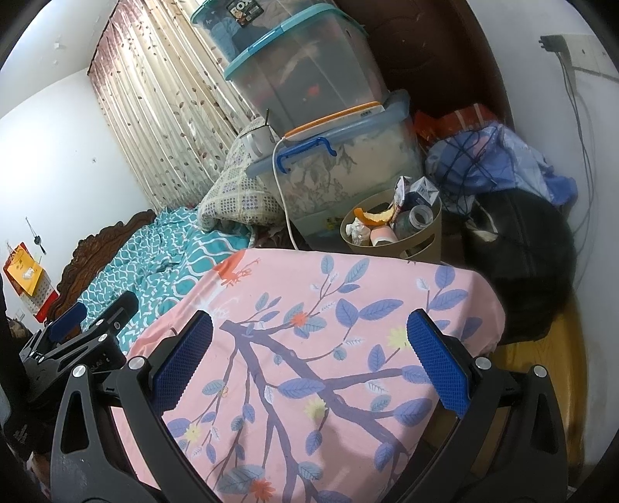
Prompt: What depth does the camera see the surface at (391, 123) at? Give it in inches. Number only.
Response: 17.0

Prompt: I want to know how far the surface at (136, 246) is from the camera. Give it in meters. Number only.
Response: 1.752

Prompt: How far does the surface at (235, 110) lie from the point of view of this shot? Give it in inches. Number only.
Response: 47.3

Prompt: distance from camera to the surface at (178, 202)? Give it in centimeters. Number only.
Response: 198.0

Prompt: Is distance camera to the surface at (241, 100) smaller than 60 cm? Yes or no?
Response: no

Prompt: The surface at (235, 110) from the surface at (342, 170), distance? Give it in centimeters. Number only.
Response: 105.1

